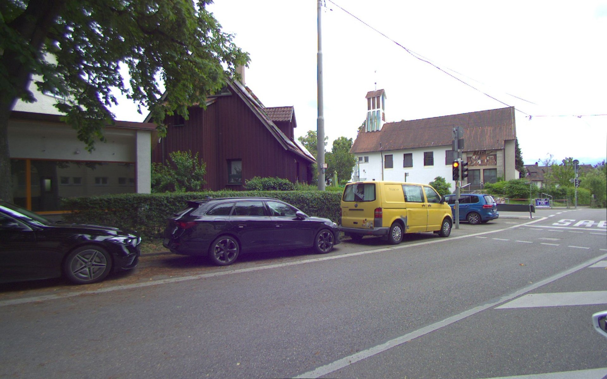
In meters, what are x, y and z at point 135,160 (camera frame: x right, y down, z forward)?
(-6.88, -1.22, 12.56)

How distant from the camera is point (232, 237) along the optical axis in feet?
22.1

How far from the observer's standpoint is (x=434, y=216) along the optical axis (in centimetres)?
1113

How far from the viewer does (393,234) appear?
975 centimetres

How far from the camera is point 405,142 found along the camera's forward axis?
51748 millimetres

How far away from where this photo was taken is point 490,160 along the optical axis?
145 feet

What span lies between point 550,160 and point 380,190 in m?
78.3

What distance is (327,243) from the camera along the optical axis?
27.3 ft

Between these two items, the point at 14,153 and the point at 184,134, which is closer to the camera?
the point at 14,153

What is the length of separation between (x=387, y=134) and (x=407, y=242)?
4911 centimetres

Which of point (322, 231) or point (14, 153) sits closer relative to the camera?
point (322, 231)

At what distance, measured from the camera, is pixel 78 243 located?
5.39 m

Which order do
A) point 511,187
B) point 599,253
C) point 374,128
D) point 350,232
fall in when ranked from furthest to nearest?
point 374,128 → point 511,187 → point 350,232 → point 599,253

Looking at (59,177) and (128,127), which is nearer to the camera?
(128,127)

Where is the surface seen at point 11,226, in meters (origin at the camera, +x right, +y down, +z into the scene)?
(-4.51, 0.52, 4.78)

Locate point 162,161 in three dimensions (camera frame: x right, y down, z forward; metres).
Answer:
(-7.52, -1.54, 16.35)

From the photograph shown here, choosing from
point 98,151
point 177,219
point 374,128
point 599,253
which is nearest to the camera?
point 177,219

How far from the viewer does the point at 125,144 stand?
12.7 meters

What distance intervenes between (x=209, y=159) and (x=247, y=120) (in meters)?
2.85

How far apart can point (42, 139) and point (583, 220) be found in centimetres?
2451

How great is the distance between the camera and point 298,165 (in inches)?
791

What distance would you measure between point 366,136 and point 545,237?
49.1 m

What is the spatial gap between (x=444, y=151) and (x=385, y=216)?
53444 millimetres
